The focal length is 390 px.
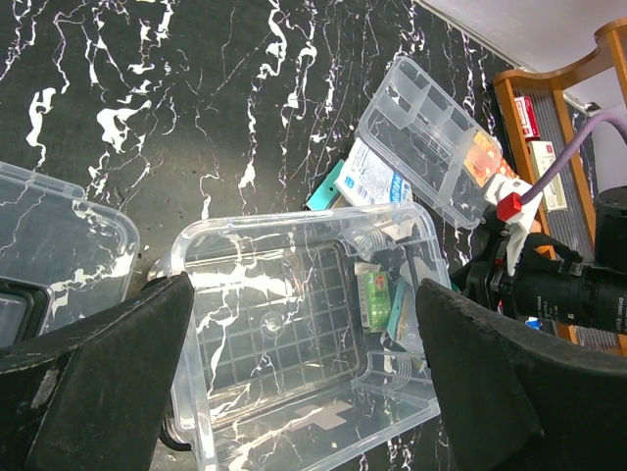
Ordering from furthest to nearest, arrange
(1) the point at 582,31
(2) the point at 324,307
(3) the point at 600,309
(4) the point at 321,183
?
(1) the point at 582,31, (4) the point at 321,183, (2) the point at 324,307, (3) the point at 600,309

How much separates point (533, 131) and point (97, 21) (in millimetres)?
603

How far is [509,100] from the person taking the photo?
1.972 ft

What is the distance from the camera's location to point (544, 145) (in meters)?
0.600

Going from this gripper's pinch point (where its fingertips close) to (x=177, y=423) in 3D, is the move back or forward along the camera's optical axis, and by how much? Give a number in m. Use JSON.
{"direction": "forward", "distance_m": 0.056}

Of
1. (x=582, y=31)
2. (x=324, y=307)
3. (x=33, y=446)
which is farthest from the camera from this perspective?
(x=582, y=31)

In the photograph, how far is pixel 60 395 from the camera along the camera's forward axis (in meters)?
0.071

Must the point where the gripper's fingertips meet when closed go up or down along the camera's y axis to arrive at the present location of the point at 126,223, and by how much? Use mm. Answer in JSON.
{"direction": "up", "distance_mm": 31}

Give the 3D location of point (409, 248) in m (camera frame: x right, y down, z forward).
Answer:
(0.089, 0.009, 0.335)

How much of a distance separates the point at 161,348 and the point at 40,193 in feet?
0.775

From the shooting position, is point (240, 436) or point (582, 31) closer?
point (240, 436)

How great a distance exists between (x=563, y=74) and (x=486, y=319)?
71.2 centimetres

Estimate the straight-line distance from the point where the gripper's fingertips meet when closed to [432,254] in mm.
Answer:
198

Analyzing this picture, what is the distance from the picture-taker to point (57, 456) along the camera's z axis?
0.239ft

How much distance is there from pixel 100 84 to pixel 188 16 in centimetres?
12.1

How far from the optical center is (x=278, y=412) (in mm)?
349

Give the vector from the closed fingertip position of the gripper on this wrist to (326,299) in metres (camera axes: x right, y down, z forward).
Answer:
(0.023, 0.045, 0.249)

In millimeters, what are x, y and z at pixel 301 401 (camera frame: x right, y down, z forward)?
(-5, 154, 361)

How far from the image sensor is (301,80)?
435mm

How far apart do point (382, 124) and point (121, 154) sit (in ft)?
1.014

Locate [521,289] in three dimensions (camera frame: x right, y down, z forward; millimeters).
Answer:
(186, 45, 329)

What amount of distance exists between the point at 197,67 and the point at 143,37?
0.173 feet

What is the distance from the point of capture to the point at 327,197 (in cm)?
41.8

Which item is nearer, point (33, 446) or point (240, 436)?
point (33, 446)

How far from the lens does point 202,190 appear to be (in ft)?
1.162

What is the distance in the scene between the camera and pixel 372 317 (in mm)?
399

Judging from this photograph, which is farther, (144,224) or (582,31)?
(582,31)
